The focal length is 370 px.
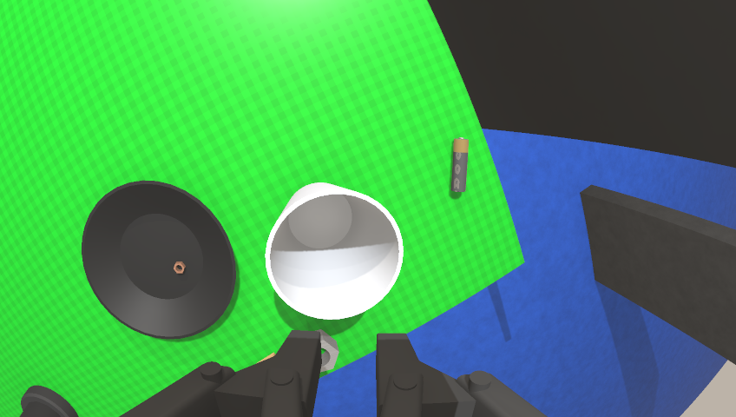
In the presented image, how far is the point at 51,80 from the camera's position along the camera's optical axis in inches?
9.61

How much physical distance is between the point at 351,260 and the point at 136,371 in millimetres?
279

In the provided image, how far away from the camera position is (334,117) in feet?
1.039

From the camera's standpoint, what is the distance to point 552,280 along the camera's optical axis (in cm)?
164.1

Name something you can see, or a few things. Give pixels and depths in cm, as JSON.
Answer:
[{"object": "battery", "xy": [459, 164], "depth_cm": 33.9}, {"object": "plate", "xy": [147, 254], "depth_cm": 30.2}, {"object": "cup", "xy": [333, 252], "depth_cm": 32.9}, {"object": "nut", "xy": [177, 269], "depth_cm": 30.9}]

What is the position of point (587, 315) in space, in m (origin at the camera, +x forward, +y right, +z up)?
(1.782, 1.231, -0.602)

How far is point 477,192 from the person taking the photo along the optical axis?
1.199ft

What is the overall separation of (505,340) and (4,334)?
6.052ft

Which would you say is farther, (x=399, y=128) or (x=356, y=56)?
(x=399, y=128)

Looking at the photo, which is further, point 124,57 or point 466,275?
point 466,275

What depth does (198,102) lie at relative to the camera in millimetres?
287

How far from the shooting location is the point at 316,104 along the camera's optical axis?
0.310 metres

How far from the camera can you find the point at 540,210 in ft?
4.997

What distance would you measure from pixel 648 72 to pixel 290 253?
1.801 feet

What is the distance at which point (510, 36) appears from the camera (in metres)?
0.693

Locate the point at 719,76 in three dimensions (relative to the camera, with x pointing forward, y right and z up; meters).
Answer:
(0.299, 0.446, 0.168)

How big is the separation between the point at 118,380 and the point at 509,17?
888mm
